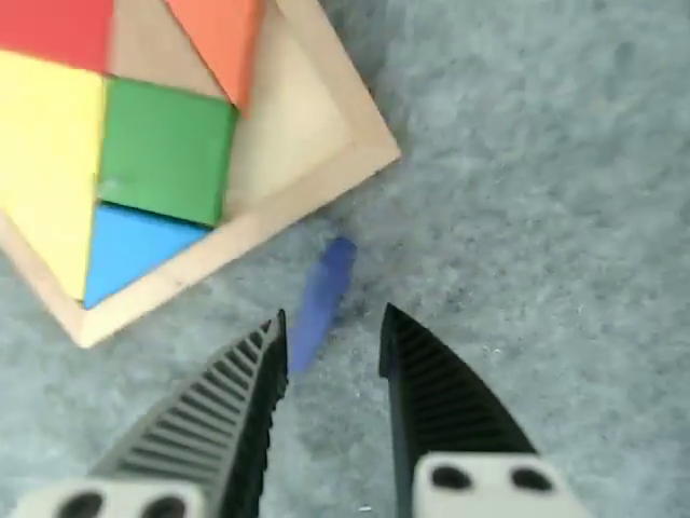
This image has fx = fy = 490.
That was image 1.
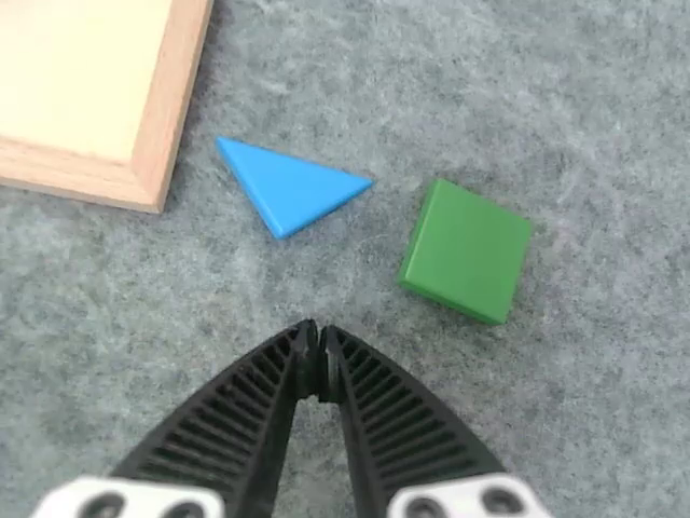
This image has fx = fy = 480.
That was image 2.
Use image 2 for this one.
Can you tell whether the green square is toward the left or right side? right
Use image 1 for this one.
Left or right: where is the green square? left
